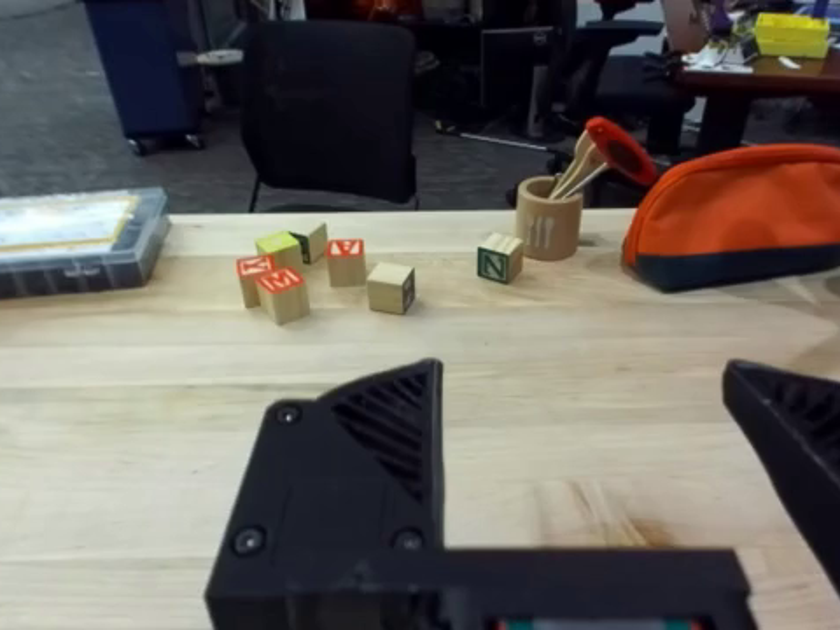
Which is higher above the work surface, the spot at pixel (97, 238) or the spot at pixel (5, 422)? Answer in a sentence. Of the spot at pixel (97, 238) and the spot at pixel (5, 422), the spot at pixel (97, 238) is higher.
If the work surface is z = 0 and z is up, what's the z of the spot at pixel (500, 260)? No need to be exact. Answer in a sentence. Relative to the work surface, the height of the spot at pixel (500, 260) is 21 mm.
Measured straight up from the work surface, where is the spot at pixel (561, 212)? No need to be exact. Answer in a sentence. Relative to the work surface, the height of the spot at pixel (561, 212) is 45 mm.
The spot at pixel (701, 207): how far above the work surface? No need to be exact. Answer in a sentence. Relative to the work surface, the height of the spot at pixel (701, 207) is 62 mm.
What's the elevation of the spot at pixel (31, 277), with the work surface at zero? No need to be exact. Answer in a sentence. Measured up from the work surface, the spot at pixel (31, 277) is at 23 mm.
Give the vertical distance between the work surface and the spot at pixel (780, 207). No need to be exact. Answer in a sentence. The spot at pixel (780, 207) is 60 mm above the work surface.
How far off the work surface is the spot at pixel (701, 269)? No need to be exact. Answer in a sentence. Measured up from the work surface, the spot at pixel (701, 269) is at 17 mm.
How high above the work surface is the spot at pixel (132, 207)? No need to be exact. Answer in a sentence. Measured up from the work surface, the spot at pixel (132, 207) is at 40 mm.
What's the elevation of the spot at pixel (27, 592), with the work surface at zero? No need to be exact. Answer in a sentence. Measured up from the work surface, the spot at pixel (27, 592) is at 0 mm.
